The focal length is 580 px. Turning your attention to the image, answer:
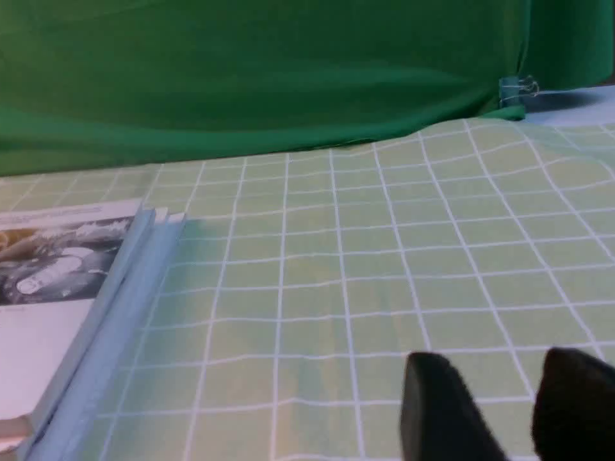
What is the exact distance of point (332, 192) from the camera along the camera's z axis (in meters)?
0.43

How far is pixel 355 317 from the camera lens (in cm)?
31.3

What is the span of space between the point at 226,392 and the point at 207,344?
36 mm

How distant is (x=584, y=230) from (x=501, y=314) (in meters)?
0.09

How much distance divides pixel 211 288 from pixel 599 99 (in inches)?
15.86

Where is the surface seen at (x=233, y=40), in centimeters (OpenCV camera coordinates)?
(-6.3, -16.1, 49.4)

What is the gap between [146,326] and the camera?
32.2 centimetres

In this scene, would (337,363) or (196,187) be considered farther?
(196,187)

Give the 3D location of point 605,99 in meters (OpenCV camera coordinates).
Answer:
(0.266, -0.117, 0.538)

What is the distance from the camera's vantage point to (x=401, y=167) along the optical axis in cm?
44.7

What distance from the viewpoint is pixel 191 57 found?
50.1cm

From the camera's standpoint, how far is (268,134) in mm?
530

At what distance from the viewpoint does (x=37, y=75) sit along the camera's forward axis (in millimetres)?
512

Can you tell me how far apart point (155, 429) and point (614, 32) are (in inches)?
20.39

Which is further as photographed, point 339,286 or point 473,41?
point 473,41

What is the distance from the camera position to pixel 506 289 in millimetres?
321

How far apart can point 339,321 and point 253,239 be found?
102 mm

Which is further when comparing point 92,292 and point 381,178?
point 381,178

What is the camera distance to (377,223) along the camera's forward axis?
0.39 m

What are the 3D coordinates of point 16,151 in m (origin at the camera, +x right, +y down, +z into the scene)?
(-0.270, -0.074, 0.531)

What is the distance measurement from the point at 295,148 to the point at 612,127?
0.853 feet
